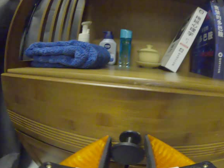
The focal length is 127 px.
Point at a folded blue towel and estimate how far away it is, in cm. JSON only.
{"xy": [69, 54], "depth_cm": 20.1}
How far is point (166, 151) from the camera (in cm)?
10.1
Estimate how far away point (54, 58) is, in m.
0.203
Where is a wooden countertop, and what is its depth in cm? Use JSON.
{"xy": [150, 78], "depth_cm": 14.9}
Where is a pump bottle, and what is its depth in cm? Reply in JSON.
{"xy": [84, 32], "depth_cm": 39.0}
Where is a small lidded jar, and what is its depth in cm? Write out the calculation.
Location: (148, 55)
Edge pixels: (137, 56), (159, 56)
Size in the image = 159 - 137 = 22 px
Real size ≈ 6.7 cm
Distance = focal length * real size / size in the image = 127 * 6.7 / 22 = 38.7 cm
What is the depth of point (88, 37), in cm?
40.2
